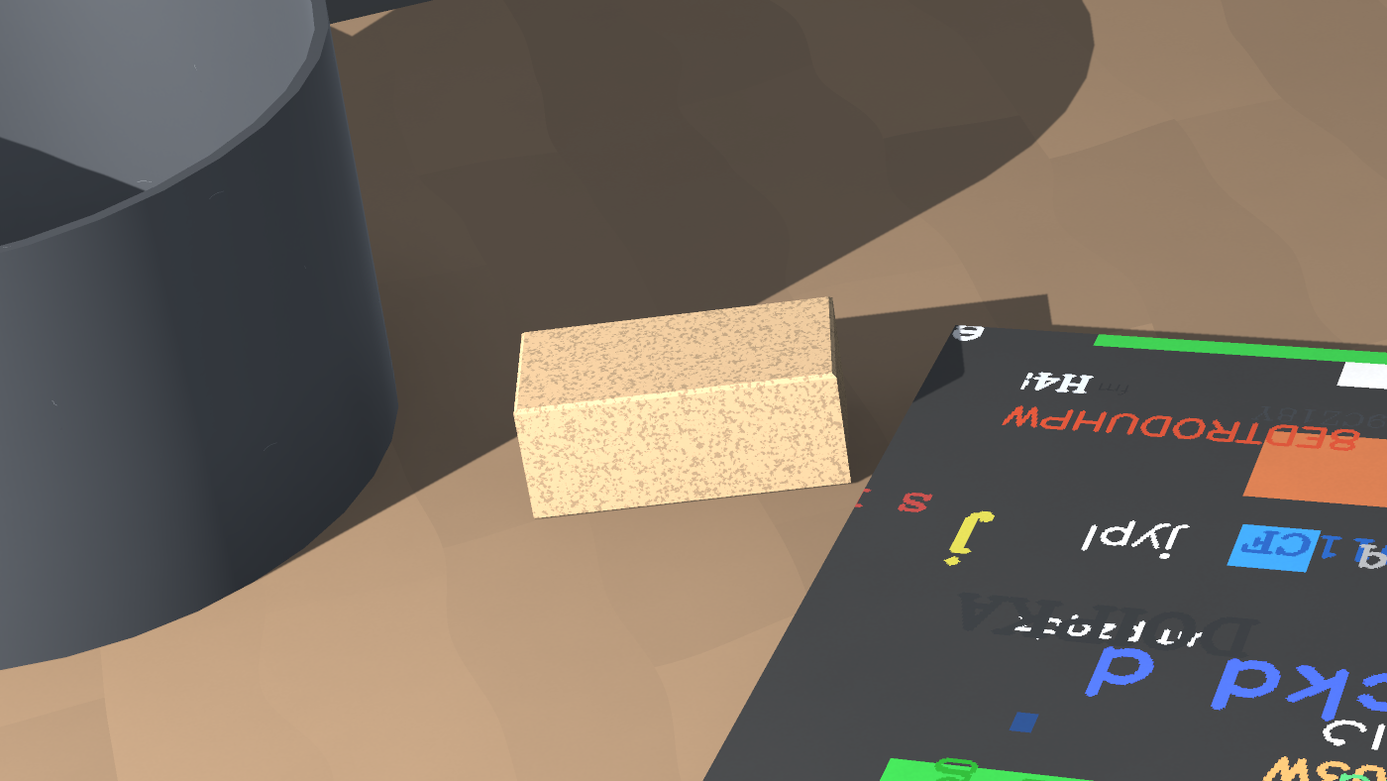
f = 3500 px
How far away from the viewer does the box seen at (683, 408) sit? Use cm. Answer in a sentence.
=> From the viewpoint of this photo, the box seen at (683, 408) is 72.9 cm away.
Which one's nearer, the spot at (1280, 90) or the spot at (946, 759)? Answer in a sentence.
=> Comparing the spot at (1280, 90) with the spot at (946, 759), the nearer to the camera is the spot at (946, 759).
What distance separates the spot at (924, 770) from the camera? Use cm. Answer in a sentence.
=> The spot at (924, 770) appears at a camera distance of 63.3 cm.
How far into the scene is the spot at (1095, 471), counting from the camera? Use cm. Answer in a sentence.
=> From the lens, the spot at (1095, 471) is about 70.9 cm away.
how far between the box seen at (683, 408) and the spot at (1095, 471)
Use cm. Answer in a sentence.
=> distance from the box seen at (683, 408) to the spot at (1095, 471) is roughly 8.7 cm
